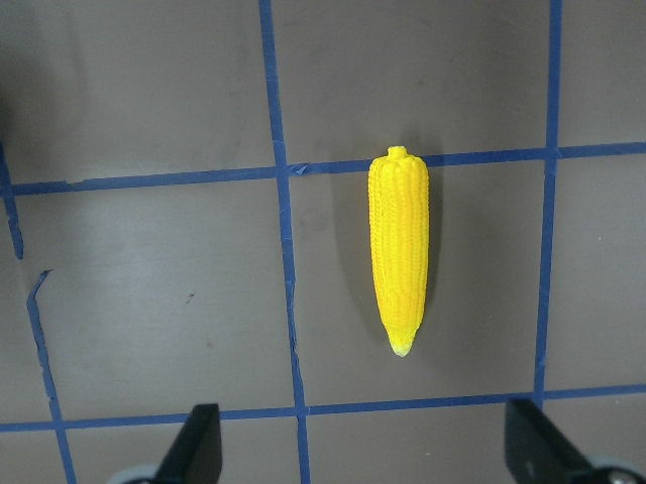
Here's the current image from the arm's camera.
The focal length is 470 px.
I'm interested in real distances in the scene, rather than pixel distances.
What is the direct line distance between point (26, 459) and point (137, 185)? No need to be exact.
320 millimeters

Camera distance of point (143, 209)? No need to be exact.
417 millimeters

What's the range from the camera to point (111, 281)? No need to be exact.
434 millimeters

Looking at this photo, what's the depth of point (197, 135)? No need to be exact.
403 millimeters

